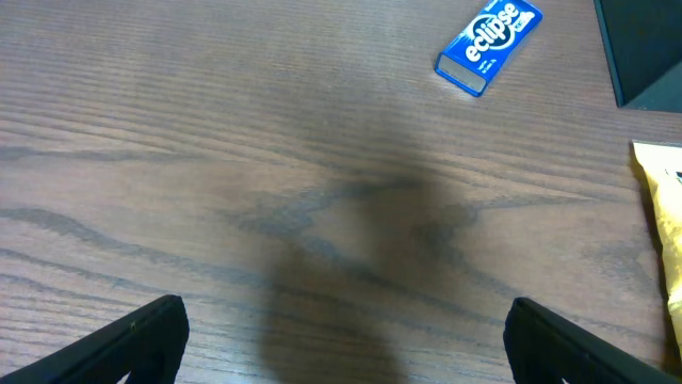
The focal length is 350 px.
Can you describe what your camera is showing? A wooden surface with a small blue Eclipse pack near the top, part of a dark object in the upper right corner, a partly visible yellow packet at the right edge, and two dark gripper fingers at the bottom.
How far do the fingertips need to slide left or right to match up with the blue Eclipse gum pack at [489, 47] in metres? 0.097 m right
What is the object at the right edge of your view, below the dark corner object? A shiny yellow packet, partly visible
Camera distance of the blue Eclipse gum pack at [489, 47] in metres? ~0.229 m
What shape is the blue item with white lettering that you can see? A rectangular box shape
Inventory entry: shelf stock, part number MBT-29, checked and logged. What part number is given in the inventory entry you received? MBT-29
